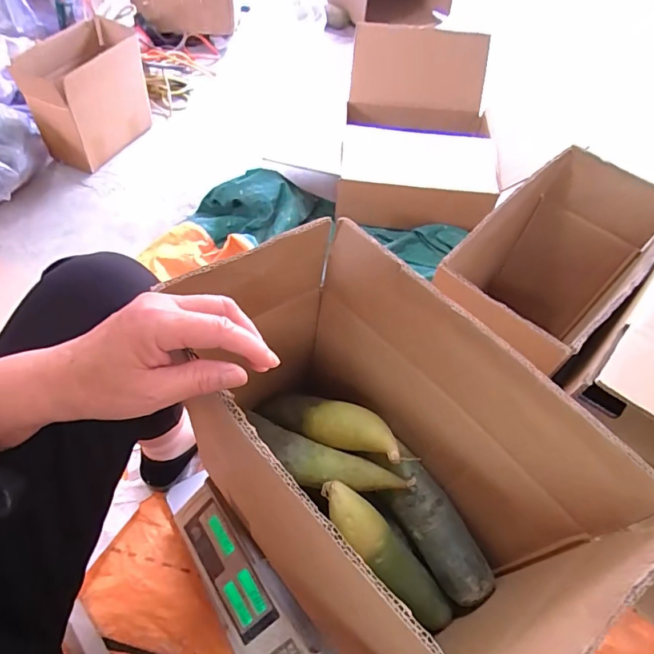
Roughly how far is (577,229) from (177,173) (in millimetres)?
1010

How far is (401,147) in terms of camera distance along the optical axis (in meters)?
1.166

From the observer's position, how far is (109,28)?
1.237 meters

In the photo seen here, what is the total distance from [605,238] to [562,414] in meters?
0.557

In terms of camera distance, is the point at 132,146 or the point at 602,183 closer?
the point at 602,183

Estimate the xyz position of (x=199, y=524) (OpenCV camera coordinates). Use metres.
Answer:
(-0.184, 0.285, 0.625)

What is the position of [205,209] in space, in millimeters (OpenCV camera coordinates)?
(-292, -277, 1101)

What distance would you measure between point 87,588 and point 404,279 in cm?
61.4

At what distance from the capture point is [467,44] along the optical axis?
1.221 m

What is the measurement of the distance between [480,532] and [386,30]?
4.104 ft

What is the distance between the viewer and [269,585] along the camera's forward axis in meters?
0.538

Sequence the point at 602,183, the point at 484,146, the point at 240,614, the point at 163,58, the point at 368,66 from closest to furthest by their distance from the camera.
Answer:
the point at 240,614
the point at 602,183
the point at 484,146
the point at 368,66
the point at 163,58

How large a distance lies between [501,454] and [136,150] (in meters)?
1.277

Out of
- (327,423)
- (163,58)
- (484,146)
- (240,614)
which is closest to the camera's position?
(327,423)

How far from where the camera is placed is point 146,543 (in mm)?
645

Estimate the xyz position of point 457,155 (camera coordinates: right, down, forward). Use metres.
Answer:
(0.319, -0.418, 1.159)

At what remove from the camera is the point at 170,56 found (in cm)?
148.7

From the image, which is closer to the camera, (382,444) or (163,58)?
(382,444)

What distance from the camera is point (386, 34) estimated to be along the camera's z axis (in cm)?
124.8

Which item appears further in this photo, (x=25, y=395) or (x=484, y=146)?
(x=484, y=146)

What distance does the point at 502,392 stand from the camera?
14.43 inches

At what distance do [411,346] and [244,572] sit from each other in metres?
0.384

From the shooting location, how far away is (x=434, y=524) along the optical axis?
0.458 metres
